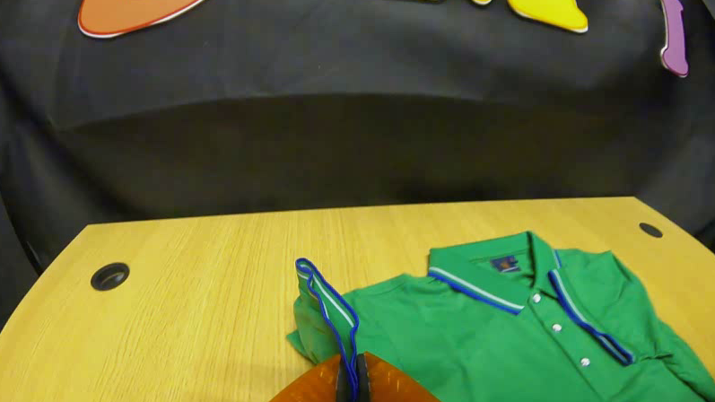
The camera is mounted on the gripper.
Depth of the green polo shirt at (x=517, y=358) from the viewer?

159 millimetres.

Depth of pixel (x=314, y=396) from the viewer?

82 millimetres.

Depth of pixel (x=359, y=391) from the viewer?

86 millimetres.

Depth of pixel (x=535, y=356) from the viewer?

158 millimetres.

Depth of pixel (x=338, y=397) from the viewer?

81 millimetres.

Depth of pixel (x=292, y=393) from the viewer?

84 millimetres.

